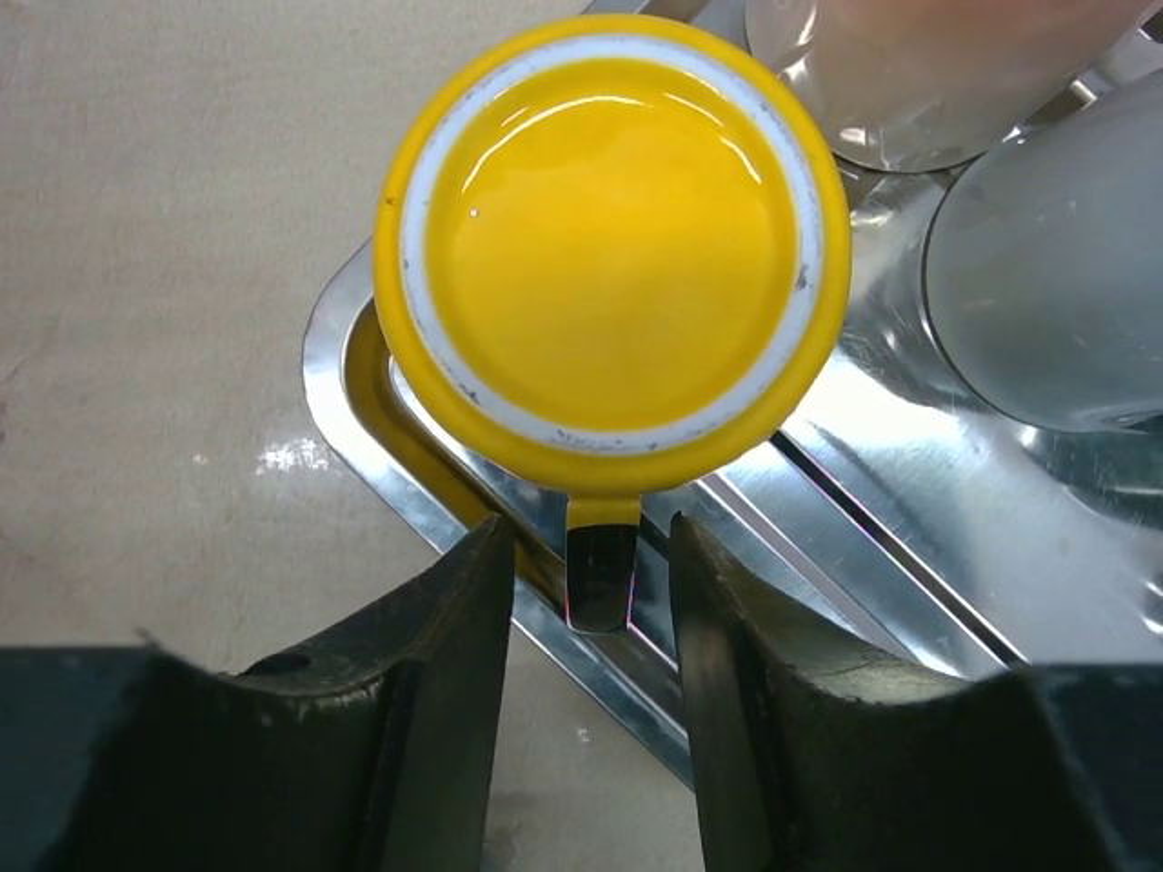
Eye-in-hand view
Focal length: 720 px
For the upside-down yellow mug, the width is 7.8 centimetres.
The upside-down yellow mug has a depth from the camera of 11.6 centimetres.
